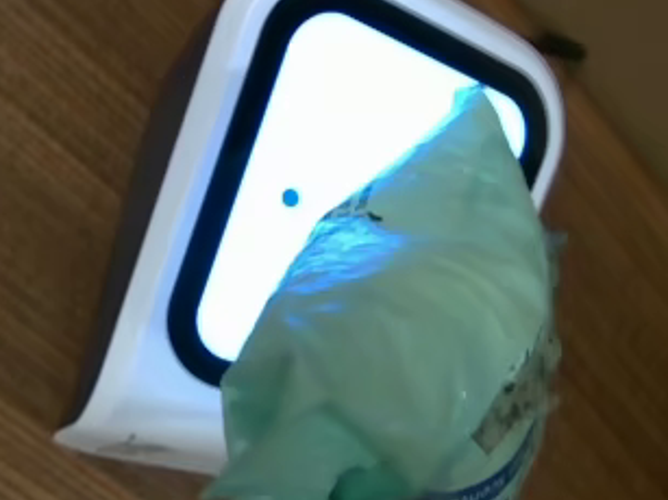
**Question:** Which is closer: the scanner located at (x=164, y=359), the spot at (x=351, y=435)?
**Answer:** spot at (x=351, y=435)

